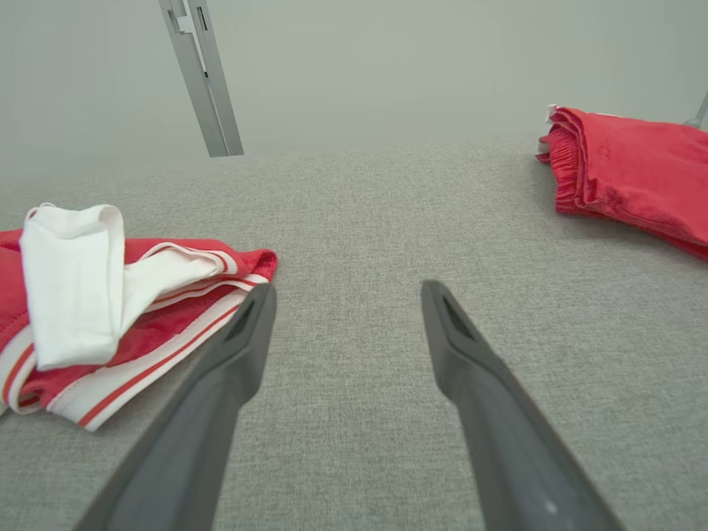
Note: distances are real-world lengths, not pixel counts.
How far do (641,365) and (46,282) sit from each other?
291 mm

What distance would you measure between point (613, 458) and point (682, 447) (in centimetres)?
3.1

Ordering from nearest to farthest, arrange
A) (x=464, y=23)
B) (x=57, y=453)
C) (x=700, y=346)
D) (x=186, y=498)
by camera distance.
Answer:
(x=186, y=498) → (x=57, y=453) → (x=700, y=346) → (x=464, y=23)

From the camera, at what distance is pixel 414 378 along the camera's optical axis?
17.8 centimetres

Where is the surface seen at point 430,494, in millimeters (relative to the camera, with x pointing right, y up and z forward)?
(30, -91, 144)

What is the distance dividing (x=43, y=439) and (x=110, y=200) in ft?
0.791

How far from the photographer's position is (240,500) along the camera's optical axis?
143 millimetres

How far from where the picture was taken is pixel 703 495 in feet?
0.457

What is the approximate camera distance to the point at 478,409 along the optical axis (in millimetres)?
73

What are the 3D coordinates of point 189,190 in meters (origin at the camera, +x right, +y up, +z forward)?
(-0.156, 0.071, 0.337)

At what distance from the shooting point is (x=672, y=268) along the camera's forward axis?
228mm

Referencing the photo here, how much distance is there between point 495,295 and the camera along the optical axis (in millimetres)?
215

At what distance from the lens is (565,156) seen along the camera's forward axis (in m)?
0.266

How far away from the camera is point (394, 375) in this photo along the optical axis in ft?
0.590

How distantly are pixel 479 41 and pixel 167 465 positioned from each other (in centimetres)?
78.3

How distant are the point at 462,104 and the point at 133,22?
2.018 ft

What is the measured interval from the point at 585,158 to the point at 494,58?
539mm

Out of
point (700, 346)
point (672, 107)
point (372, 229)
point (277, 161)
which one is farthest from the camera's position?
point (672, 107)

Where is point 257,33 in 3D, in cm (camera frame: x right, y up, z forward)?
(-16.8, 40.6, 62.1)

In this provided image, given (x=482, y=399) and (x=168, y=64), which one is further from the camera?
(x=168, y=64)

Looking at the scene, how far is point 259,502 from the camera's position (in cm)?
14.2

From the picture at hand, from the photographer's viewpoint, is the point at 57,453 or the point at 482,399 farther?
the point at 57,453

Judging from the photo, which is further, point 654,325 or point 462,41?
point 462,41
